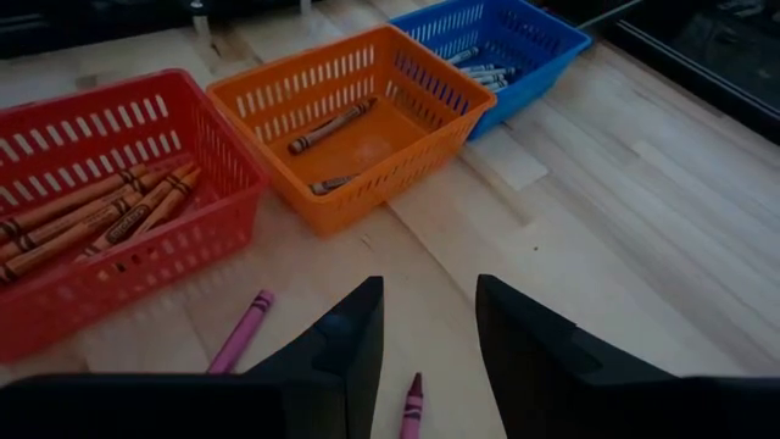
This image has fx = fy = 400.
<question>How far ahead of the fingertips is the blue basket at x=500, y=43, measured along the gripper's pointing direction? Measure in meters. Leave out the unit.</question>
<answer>0.349</answer>
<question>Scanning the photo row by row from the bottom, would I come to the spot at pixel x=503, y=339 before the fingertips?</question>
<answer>yes</answer>
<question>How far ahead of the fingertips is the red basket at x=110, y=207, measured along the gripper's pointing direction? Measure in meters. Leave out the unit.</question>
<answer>0.118</answer>
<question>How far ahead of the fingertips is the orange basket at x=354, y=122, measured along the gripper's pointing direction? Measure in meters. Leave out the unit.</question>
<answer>0.224</answer>
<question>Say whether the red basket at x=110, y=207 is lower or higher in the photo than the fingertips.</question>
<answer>higher</answer>
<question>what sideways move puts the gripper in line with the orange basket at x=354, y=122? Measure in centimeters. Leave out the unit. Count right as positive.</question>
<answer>-4.3</answer>
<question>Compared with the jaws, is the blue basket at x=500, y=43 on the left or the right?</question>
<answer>right</answer>
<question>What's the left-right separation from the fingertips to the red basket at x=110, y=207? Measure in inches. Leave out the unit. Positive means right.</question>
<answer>-6.9</answer>
